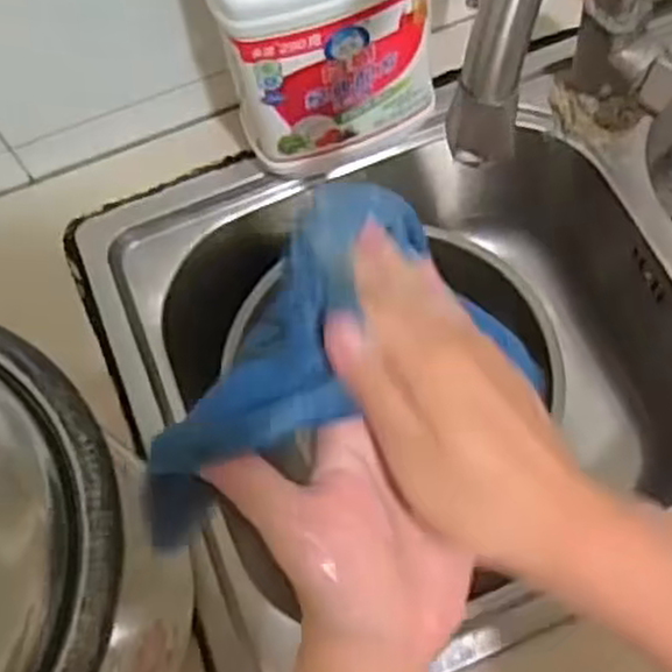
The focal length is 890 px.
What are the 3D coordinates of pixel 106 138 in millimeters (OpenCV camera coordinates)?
(-180, -156, 700)

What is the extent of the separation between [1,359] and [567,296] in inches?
20.25

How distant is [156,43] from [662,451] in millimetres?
537

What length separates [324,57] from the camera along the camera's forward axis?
1.834 ft

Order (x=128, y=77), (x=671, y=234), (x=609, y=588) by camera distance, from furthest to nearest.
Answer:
(x=128, y=77) > (x=671, y=234) > (x=609, y=588)

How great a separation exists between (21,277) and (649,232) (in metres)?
0.514

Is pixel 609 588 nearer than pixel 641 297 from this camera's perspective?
Yes

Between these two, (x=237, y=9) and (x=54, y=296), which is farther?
(x=54, y=296)

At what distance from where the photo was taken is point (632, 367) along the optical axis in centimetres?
73.7

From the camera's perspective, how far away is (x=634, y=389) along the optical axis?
745 millimetres

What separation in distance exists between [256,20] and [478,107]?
0.217m

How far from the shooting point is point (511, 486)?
313 millimetres

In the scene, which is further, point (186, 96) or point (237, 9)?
point (186, 96)

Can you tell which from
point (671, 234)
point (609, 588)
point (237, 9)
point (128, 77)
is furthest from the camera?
point (128, 77)

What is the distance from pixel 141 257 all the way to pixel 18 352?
0.834 ft

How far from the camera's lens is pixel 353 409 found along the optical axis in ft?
1.103

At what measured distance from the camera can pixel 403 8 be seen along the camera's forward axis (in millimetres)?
559

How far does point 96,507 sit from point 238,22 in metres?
0.294

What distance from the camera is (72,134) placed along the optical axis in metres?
0.695

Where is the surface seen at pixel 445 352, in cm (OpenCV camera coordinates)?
(4.0, 0.6, 32.4)

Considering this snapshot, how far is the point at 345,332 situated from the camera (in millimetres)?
336

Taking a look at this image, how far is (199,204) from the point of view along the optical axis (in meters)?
0.693

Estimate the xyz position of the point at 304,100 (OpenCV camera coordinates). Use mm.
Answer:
(-21, -157, 585)
